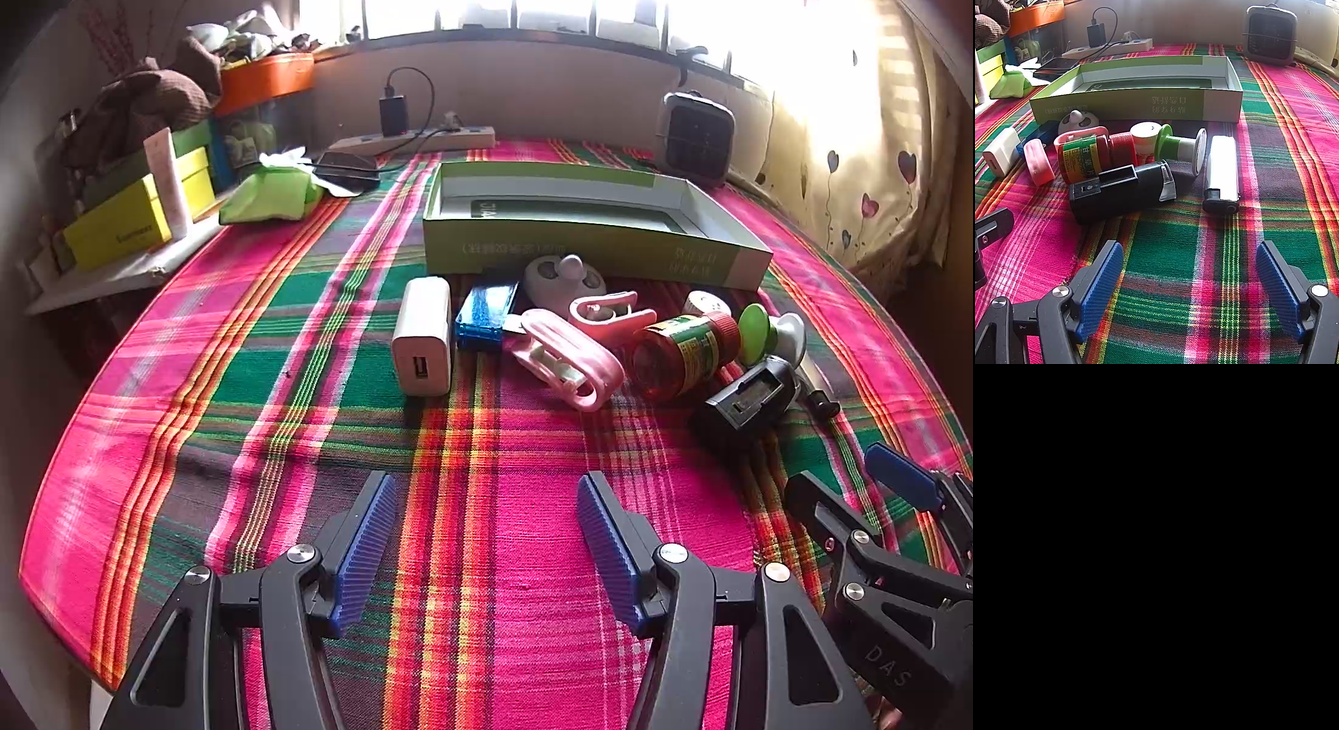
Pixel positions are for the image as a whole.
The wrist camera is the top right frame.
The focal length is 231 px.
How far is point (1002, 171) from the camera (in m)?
0.16
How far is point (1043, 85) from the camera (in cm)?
33.6
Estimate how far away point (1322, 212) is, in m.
0.14
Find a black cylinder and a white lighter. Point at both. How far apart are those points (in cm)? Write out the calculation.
Black cylinder: at (1121, 191), depth ≈ 13.1 cm
White lighter: at (1222, 175), depth ≈ 15.3 cm
Offset across the image ≈ 6.3 cm
Depth offset = 15.3 - 13.1 = 2.2 cm
Straight-line distance = sqrt(offset across the image^2 + depth offset^2) = sqrt(6.3^2 + 2.2^2) = 6.7 cm
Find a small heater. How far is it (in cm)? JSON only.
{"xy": [1270, 34], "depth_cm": 38.5}
